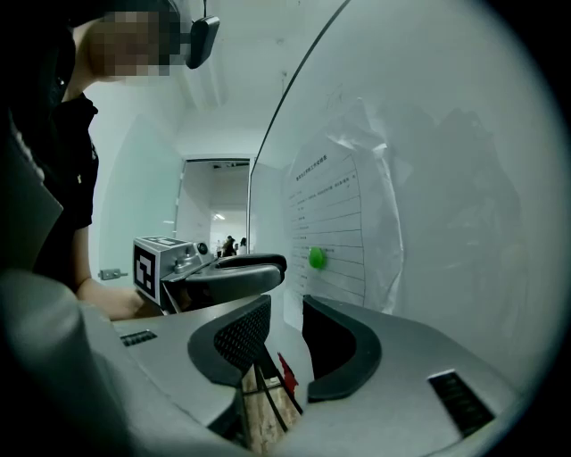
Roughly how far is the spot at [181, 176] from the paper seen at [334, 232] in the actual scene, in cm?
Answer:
approx. 192.9 centimetres
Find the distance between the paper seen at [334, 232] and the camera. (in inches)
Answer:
approx. 5.7 inches
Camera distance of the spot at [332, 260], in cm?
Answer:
approx. 14.5 centimetres
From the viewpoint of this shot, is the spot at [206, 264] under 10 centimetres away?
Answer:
nope
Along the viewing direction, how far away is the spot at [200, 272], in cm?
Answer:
approx. 13.3 centimetres
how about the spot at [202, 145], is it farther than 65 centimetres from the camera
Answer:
yep
